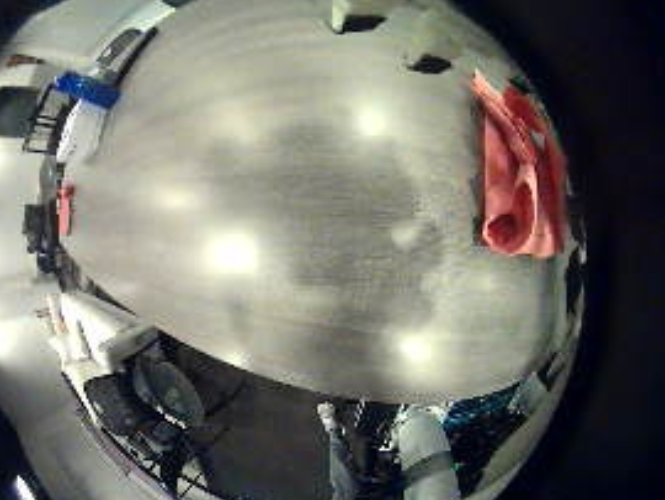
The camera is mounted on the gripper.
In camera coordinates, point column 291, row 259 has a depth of 20.4 cm.
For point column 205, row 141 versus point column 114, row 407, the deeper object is point column 114, row 407.
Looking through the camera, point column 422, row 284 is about 20.8 cm away.
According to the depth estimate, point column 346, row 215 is 20.5 cm from the camera.
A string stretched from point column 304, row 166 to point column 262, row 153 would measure 5.5 cm.
